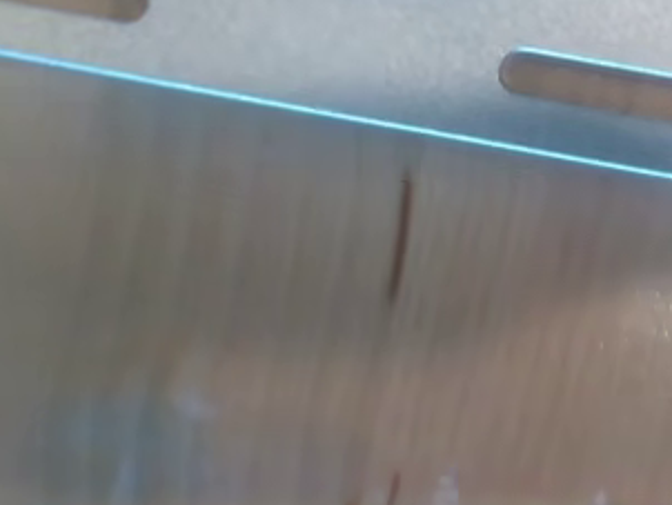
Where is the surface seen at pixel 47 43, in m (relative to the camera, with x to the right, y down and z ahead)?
(-0.035, -0.026, 0.170)

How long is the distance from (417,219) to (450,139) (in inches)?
0.43

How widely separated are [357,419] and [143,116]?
0.047 meters

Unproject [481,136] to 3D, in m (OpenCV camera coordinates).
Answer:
(0.018, -0.014, 0.168)

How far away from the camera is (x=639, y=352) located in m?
0.173

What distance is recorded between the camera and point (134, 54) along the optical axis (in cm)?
16.9

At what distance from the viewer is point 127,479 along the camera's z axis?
6.91 inches

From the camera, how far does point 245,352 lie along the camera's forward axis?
17.4 cm

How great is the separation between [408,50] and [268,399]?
4.8 cm

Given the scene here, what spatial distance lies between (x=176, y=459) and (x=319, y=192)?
1.53 inches

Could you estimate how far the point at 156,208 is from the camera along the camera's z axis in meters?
0.174

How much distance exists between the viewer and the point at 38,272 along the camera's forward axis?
17.5cm

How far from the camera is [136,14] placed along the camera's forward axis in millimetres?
170

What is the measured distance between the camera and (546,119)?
6.61 inches

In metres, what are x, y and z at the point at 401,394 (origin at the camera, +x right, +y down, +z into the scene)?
(0.008, 0.018, 0.174)

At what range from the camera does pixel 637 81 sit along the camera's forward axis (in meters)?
0.169

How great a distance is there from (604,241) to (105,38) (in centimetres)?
6.7
